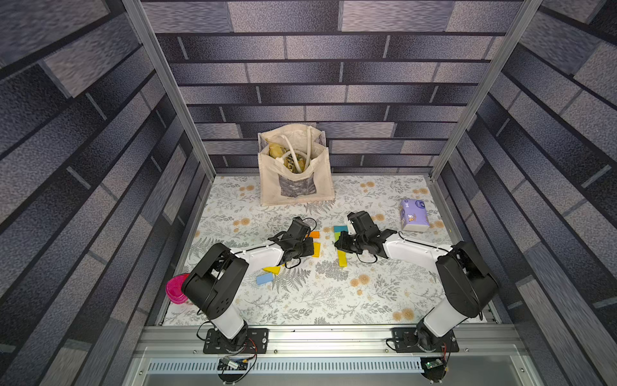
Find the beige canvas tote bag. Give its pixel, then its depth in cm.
(294, 160), 97.5 cm
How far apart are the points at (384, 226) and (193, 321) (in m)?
0.821
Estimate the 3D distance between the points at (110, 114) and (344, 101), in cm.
78.6
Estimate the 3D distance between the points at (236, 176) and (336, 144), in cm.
55.2
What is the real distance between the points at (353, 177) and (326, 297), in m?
0.636
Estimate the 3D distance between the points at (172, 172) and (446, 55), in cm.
112.4
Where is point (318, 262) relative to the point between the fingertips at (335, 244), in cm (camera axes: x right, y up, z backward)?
-6.4, -7.4, -1.0
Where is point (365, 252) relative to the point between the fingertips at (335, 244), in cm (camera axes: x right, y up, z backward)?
12.7, -4.0, -4.1
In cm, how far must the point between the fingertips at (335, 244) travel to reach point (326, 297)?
19.4
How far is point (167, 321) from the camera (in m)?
0.796
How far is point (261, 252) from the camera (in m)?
0.589
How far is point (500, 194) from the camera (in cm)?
83.1
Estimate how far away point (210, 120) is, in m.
1.025
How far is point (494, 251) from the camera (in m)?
0.864
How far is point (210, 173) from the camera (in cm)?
123.8
